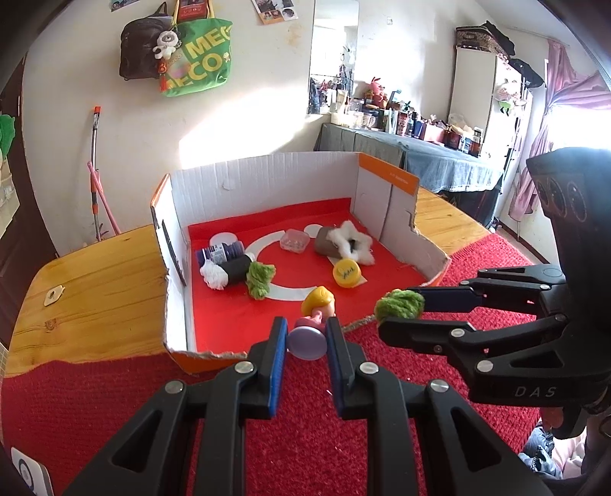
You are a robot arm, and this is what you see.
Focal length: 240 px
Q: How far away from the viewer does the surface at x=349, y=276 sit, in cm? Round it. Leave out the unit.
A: 24
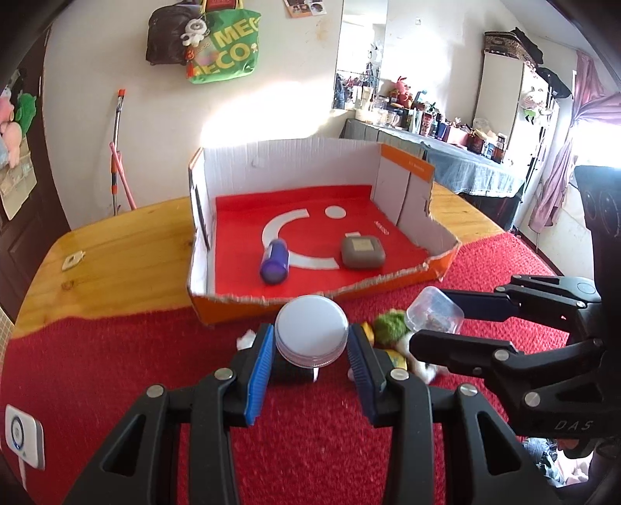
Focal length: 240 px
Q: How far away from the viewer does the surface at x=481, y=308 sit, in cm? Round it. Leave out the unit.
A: 12
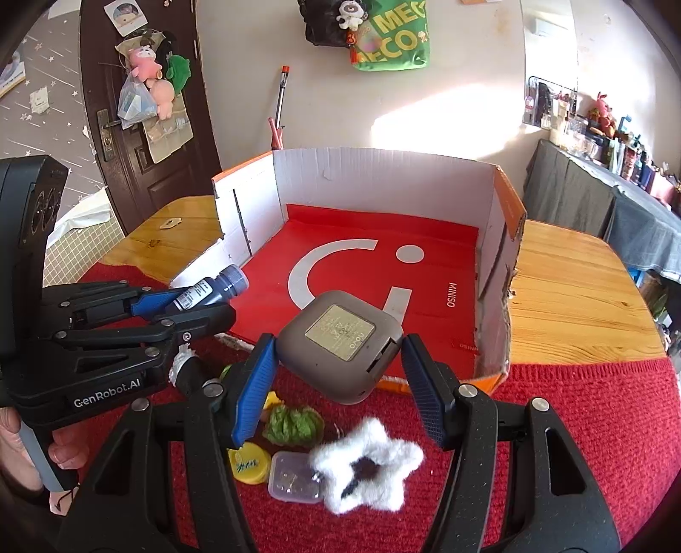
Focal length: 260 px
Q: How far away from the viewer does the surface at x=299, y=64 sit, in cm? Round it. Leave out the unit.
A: 98
